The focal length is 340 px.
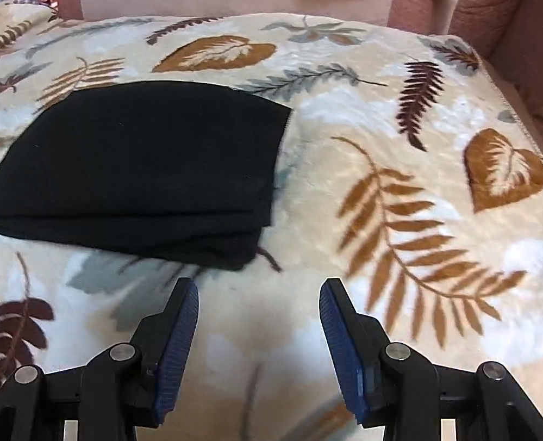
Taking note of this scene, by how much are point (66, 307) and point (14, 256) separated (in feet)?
0.19

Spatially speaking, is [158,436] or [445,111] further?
[445,111]

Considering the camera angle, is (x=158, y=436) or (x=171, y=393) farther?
(x=158, y=436)

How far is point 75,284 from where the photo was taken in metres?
0.16

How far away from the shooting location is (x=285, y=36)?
1.397 feet

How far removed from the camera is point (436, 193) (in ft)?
0.78

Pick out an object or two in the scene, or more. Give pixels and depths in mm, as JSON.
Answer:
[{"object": "black pants", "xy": [136, 172], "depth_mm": 186}]

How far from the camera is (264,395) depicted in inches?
5.82

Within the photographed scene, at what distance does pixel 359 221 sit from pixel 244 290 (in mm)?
83

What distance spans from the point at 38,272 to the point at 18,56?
428 mm

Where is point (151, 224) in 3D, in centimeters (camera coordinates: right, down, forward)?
(-6.7, 0.3, 18.0)

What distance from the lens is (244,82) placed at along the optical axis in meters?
0.32

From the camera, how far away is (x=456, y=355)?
0.15 metres

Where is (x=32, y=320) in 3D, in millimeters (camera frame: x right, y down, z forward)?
(-128, 57, 143)

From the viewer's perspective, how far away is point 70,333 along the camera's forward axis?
143 mm

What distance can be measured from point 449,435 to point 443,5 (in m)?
0.69

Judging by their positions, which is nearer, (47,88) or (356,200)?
(356,200)

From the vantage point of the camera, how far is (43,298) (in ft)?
0.50
